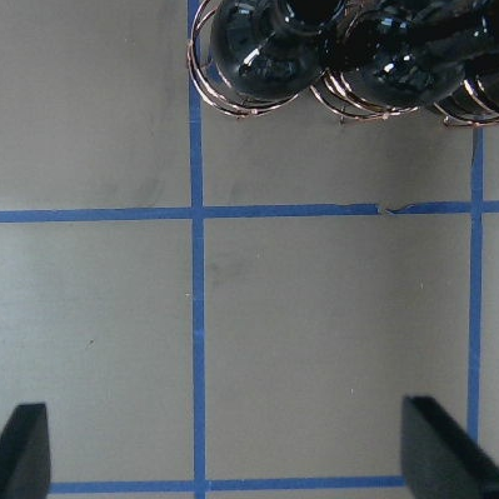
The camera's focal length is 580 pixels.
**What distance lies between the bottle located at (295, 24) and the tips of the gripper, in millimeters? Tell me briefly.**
Straight-line range from the fingertips to the bottle located at (295, 24): 154 mm.

